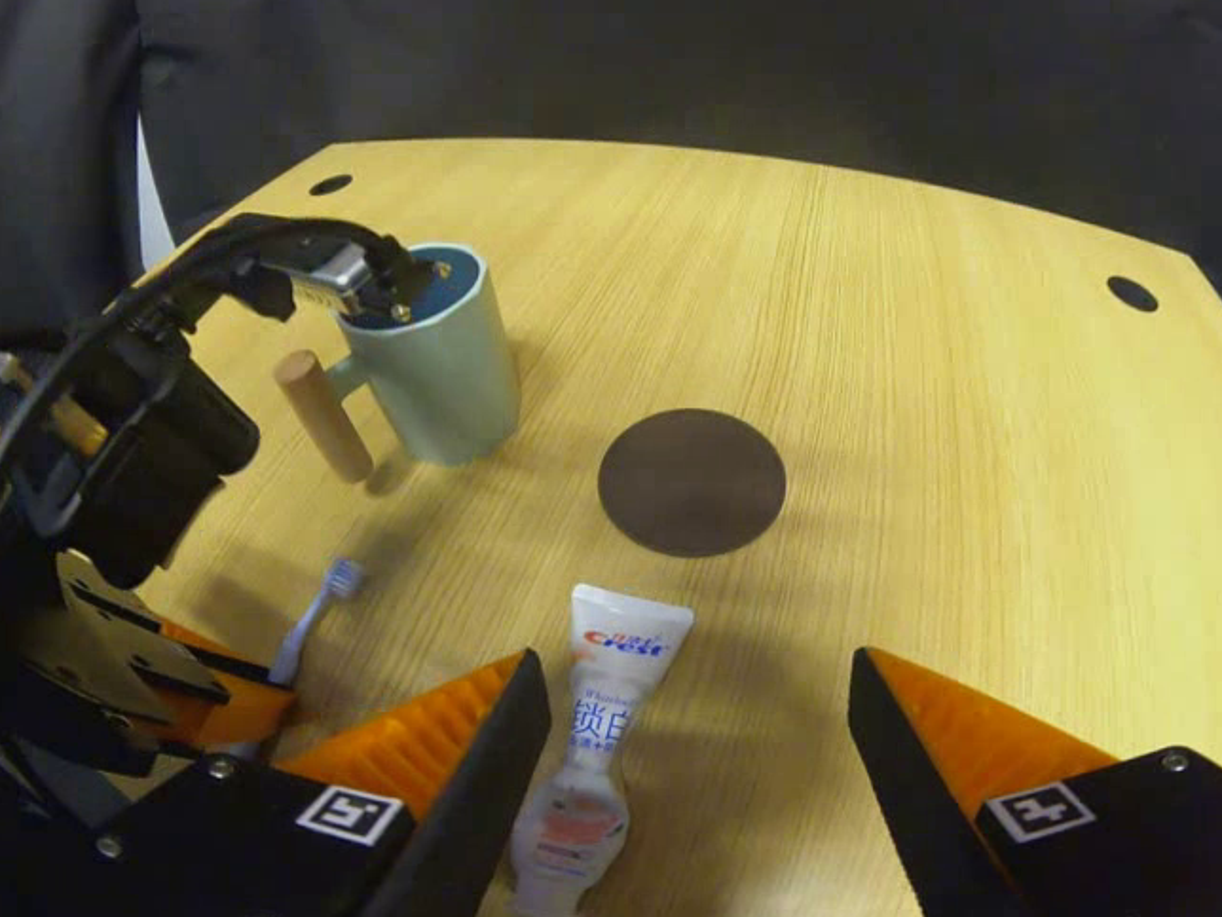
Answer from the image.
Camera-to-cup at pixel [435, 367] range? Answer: It's about 259 mm away.
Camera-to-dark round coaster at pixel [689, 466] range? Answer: It's about 315 mm away.
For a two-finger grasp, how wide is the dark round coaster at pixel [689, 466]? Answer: Close to 95 mm.
